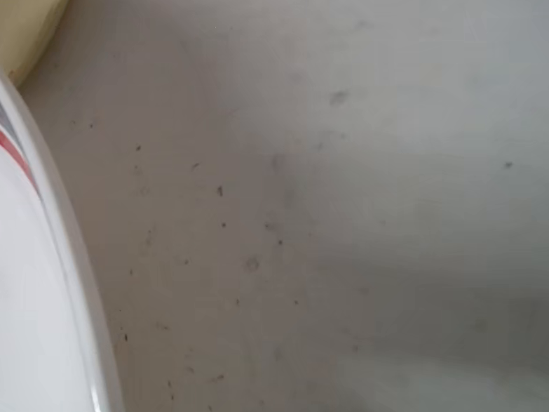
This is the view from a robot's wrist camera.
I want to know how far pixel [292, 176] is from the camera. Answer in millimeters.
138
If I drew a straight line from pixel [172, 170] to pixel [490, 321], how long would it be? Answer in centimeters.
9.4
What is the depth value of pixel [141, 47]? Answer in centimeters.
17.2
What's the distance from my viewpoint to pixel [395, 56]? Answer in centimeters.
13.2
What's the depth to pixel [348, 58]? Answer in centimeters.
13.7
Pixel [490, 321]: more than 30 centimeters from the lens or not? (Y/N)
N
